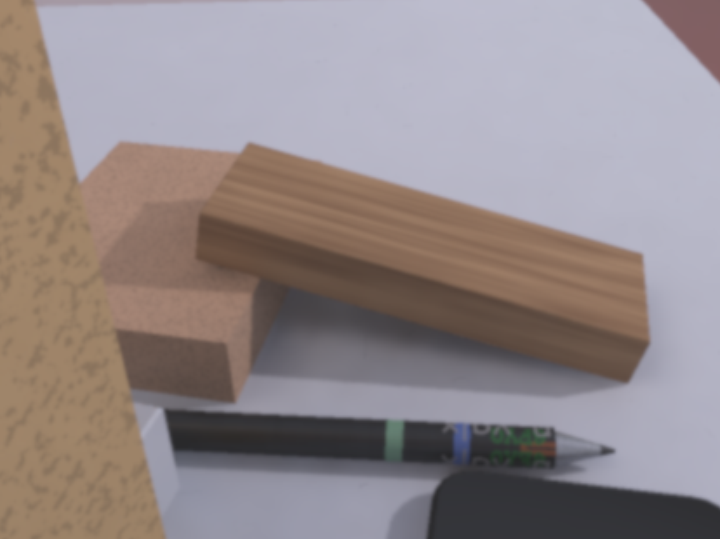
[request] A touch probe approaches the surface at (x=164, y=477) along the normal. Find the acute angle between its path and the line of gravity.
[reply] 90°
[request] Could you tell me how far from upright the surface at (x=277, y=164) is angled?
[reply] 78°
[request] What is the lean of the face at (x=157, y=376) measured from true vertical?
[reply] 0°
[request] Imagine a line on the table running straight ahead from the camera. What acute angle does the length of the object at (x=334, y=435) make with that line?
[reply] 84°
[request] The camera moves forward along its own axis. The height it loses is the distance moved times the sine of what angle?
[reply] 37°
